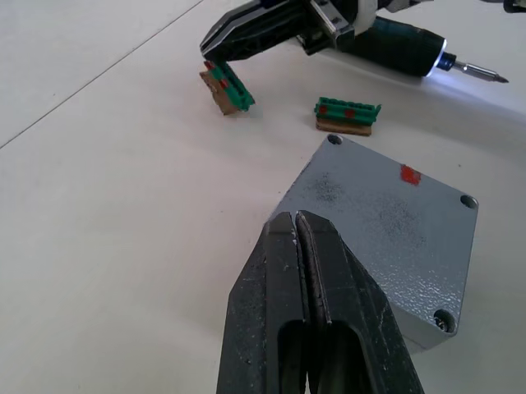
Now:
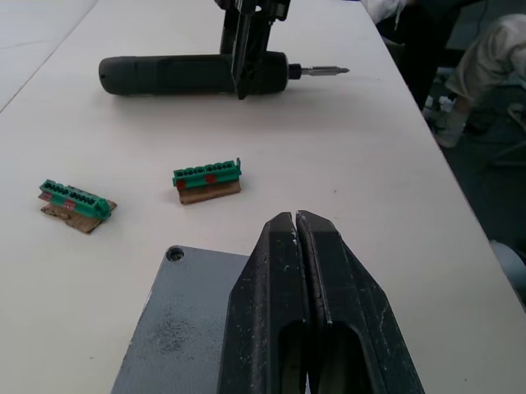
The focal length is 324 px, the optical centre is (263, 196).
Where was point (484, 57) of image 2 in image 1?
out of view
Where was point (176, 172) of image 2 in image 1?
[321, 99]
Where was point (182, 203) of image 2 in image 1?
[316, 127]
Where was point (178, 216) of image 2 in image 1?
[310, 136]
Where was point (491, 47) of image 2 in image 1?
out of view
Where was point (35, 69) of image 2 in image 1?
out of view
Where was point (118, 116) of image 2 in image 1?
hidden
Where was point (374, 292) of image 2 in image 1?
on the gripper
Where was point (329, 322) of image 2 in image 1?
on the gripper
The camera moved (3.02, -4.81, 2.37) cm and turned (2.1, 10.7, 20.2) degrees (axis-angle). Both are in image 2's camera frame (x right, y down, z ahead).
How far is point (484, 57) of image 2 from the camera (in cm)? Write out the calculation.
Match in image 1: out of view, so can't triangulate
Depth: about 111.7 cm
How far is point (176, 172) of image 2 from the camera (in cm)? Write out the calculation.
Match in image 1: (321, 99)
Lens distortion: small
With the camera's turn undone = (321, 99) rotated by (-2.1, -10.7, -20.2) degrees = (227, 109)
Disparity in y = 109 - 172 = -63 px
Pixels from centre = 109 - 196 = -87 px
Depth = (focal length * move down - pixels from centre * move ahead) / disparity = (324 * (-4.81) - (-87) * 2.37) / (-63) = (-1558.44 - (-206.19)) / (-63) = -1352.25 / (-63) = 21.5 cm
